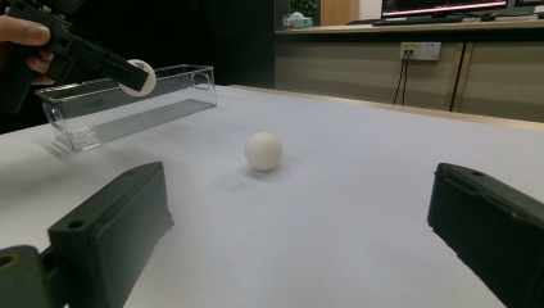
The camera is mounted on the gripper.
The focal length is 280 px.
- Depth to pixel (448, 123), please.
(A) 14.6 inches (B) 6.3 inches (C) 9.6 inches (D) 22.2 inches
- A
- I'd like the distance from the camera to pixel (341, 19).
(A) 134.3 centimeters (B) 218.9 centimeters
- B
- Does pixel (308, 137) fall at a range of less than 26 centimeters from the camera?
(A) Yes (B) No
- B
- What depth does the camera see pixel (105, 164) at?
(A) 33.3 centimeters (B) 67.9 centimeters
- A
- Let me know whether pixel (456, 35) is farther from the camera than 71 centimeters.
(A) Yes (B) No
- A
